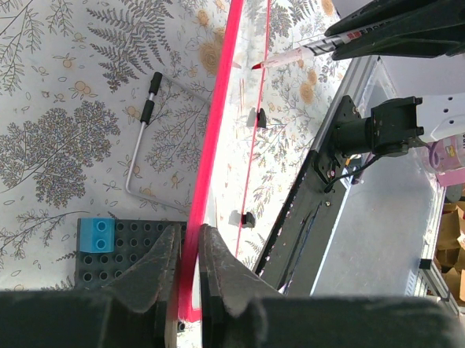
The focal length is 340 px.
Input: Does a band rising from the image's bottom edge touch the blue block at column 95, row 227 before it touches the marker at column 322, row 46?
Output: yes
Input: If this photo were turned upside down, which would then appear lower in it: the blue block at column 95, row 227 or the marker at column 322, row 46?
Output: the marker
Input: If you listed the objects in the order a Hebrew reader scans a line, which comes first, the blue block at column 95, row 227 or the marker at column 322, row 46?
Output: the marker
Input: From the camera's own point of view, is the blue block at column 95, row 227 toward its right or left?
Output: left
